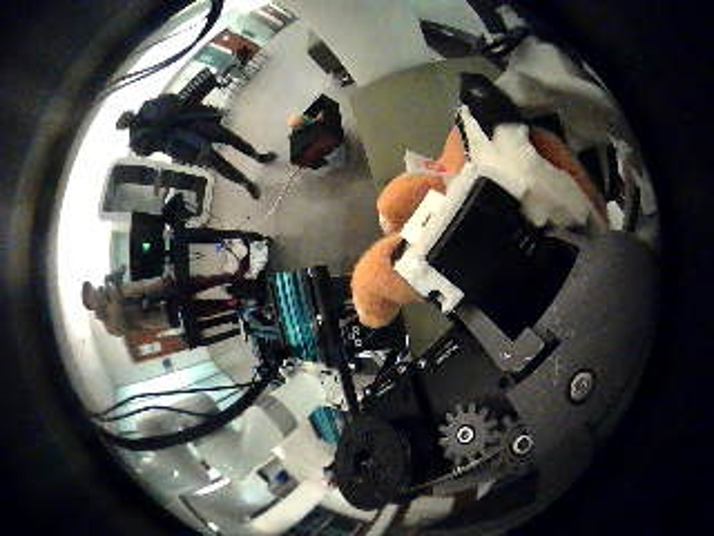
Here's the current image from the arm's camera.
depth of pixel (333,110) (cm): 89.3
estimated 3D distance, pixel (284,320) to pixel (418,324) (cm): 43.2
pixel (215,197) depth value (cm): 244.4
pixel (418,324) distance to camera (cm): 53.6
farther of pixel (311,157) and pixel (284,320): pixel (311,157)
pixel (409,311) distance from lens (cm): 55.0
